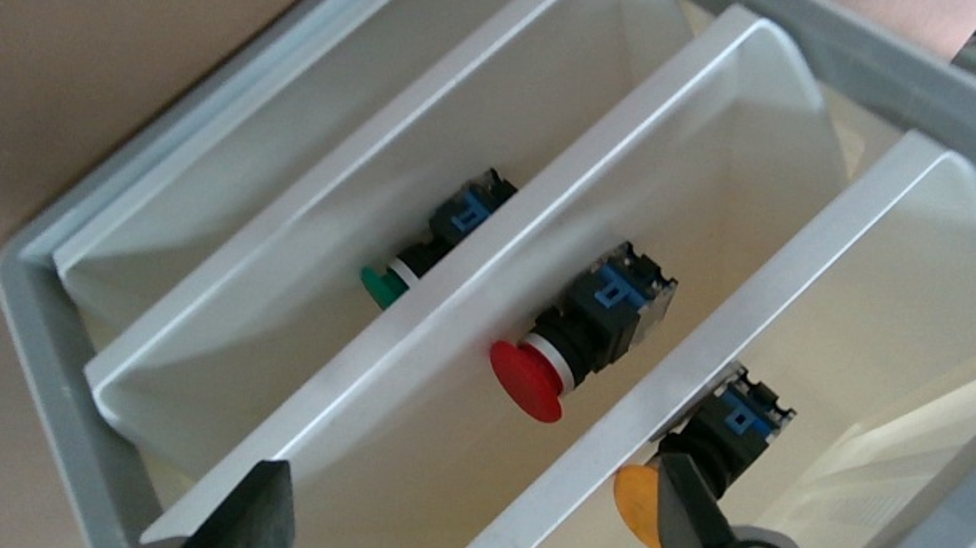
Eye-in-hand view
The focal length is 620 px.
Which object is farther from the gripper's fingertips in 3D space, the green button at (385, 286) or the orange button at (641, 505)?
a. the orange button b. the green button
b
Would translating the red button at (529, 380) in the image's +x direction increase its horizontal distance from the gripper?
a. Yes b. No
a
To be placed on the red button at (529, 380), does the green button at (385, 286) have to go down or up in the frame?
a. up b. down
b
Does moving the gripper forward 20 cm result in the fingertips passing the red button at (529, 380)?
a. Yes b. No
a
